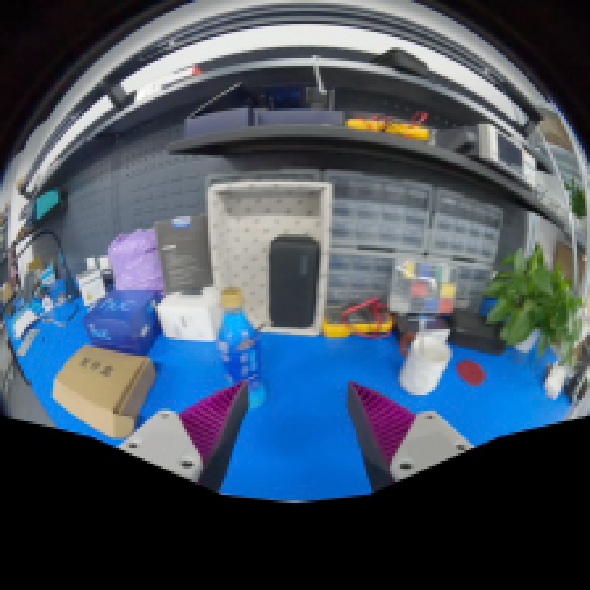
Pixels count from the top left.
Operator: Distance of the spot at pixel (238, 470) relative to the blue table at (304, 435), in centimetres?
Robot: 13.6 cm.
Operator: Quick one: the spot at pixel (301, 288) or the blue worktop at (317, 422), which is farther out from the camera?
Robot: The spot at pixel (301, 288).
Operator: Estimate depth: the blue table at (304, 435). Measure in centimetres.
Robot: 35.8 cm.
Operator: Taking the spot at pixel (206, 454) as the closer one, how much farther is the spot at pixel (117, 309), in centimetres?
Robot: 42.5 cm.
